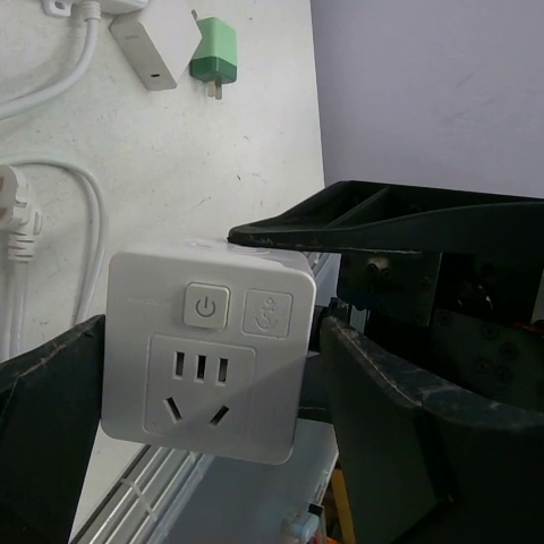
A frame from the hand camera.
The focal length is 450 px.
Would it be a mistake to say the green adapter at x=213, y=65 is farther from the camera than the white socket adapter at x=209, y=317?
no
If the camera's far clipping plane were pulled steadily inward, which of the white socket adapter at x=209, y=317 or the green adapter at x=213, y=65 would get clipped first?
the green adapter
